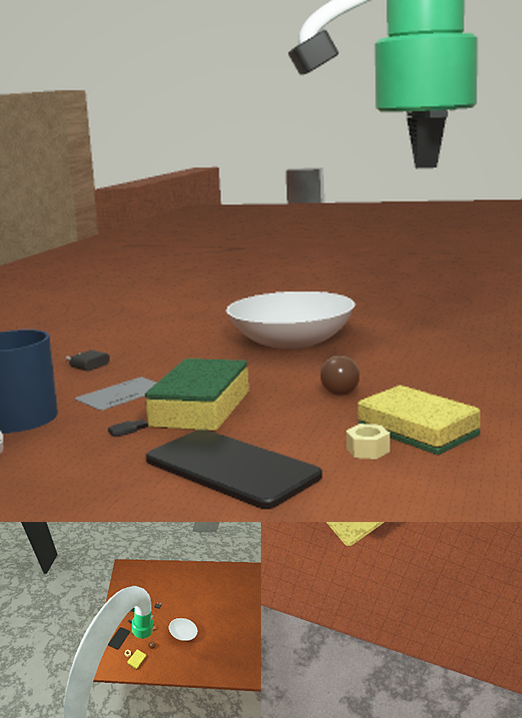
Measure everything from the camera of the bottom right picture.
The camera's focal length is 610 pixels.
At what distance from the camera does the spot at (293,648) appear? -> About 128.2 cm
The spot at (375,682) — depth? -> About 131.6 cm
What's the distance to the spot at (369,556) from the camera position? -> About 34.7 cm
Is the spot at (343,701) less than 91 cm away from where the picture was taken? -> No
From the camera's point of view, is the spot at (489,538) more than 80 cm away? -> No
